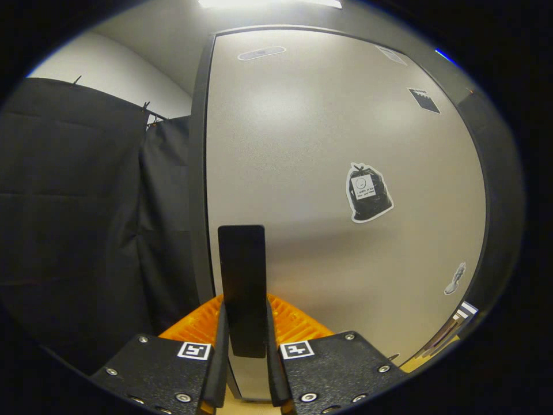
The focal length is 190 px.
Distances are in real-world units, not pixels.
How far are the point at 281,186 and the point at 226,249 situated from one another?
0.065 metres

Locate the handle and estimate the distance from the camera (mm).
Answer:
[242, 288], 109 mm

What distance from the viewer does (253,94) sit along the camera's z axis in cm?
13.8

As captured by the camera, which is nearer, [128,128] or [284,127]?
[284,127]

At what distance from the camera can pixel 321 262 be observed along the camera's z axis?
13.4 cm

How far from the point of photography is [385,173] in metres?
0.134

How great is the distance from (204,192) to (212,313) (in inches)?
3.95

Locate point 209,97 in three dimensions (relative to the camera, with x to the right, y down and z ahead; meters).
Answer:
(-0.058, -0.120, 0.137)

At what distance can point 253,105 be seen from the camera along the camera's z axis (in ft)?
0.453

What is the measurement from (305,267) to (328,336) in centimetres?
7.0

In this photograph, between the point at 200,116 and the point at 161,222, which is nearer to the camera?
the point at 200,116

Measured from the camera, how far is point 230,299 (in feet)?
0.351

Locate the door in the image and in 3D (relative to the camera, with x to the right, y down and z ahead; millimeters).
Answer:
(325, 144), at (41, -57, 137)

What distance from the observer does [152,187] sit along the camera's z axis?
757 mm

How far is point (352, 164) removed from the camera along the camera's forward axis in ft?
0.445

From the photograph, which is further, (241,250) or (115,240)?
(115,240)

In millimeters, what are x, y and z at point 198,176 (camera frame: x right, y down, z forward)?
(-60, -28, 132)

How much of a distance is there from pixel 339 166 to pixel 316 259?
0.082m

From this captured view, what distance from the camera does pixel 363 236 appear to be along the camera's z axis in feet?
0.440
